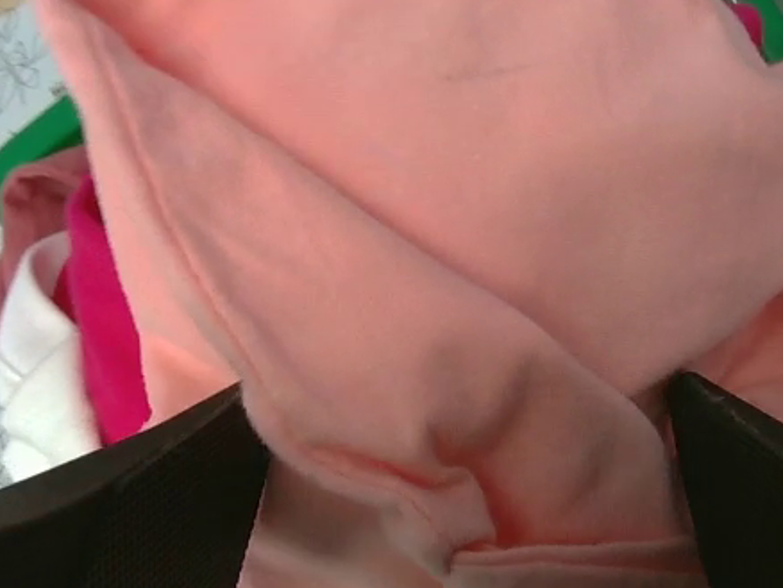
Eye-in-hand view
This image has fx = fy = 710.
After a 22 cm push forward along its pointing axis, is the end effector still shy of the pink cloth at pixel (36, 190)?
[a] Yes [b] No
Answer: [b]
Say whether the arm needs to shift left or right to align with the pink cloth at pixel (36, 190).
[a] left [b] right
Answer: [a]
